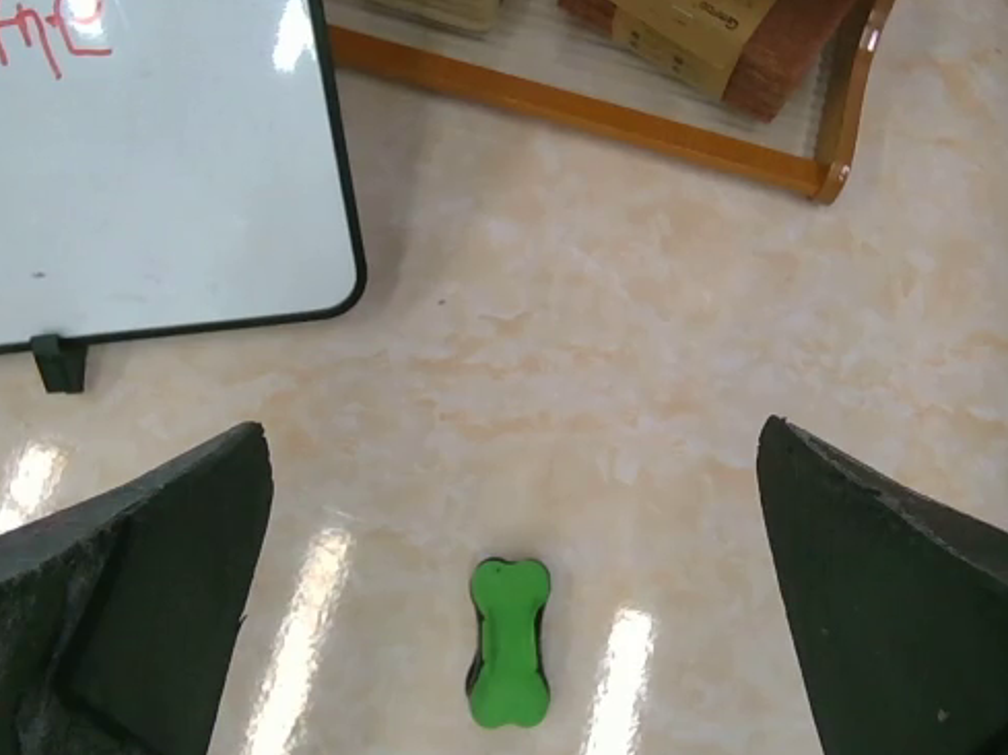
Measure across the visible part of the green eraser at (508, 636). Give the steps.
Physical size ≈ 7.1 cm
Edge pixels: (508, 562), (508, 723)
Apparent size = 723 - 562 = 161 px
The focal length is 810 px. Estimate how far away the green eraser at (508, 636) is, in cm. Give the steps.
Distance = focal length × physical size / apparent size = 810 × 7.1 / 161 = 35.7 cm
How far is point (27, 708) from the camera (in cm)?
7.6
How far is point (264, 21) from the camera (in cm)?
34.2
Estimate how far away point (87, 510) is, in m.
0.102
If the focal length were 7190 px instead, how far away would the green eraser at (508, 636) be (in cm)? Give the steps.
Distance = focal length × physical size / apparent size = 7190 × 7.1 / 161 = 317.1 cm
